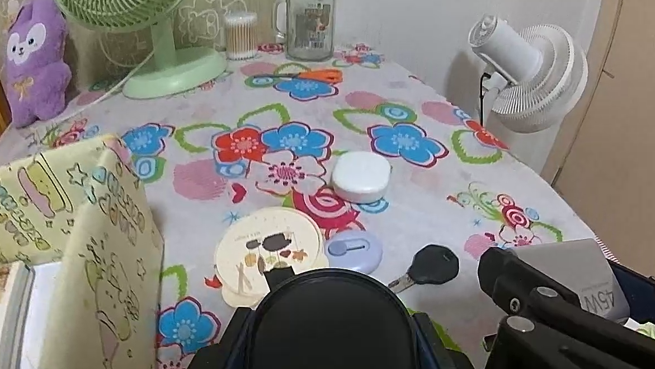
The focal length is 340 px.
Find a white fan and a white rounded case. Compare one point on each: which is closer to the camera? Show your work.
White fan: pixel (531, 72), depth ≈ 60.1 cm
White rounded case: pixel (361, 175), depth ≈ 27.2 cm
Depths: 27.2 < 60.1
Closer: white rounded case
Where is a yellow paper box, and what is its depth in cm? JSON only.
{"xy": [113, 228], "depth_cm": 14.4}
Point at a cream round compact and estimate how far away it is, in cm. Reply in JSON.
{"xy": [267, 250], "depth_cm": 22.0}
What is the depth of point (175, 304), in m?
0.203
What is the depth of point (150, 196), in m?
0.272
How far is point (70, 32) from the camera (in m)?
0.404
